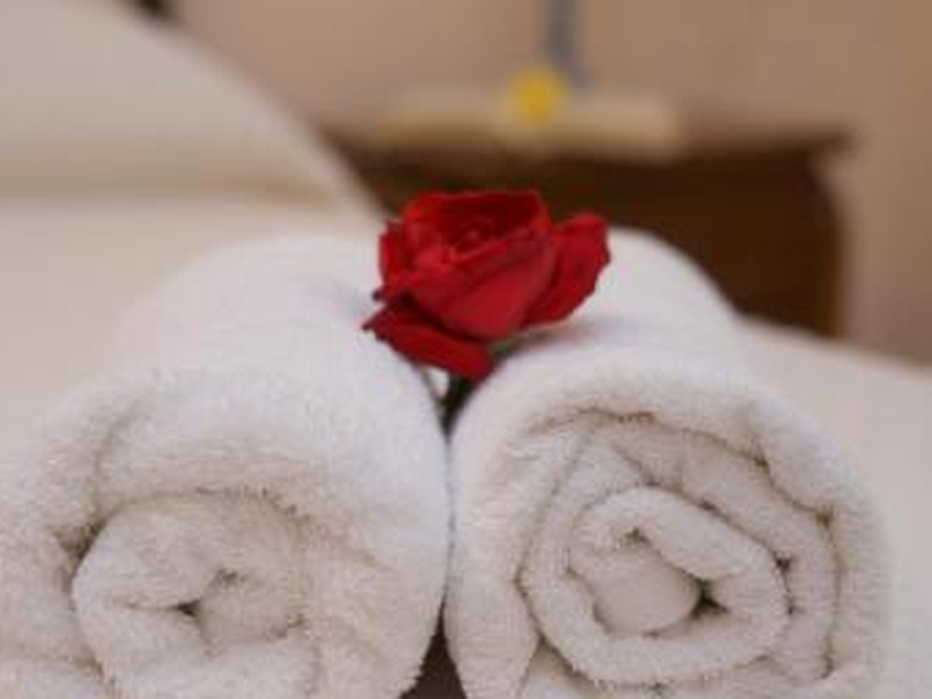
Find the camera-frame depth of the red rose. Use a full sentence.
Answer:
The range from the camera to the red rose is 0.660 m.
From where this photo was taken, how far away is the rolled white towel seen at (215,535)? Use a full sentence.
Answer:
The scene depth at the rolled white towel seen at (215,535) is 0.595 m.
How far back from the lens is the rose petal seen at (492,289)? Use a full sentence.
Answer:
The depth of the rose petal seen at (492,289) is 0.660 m.
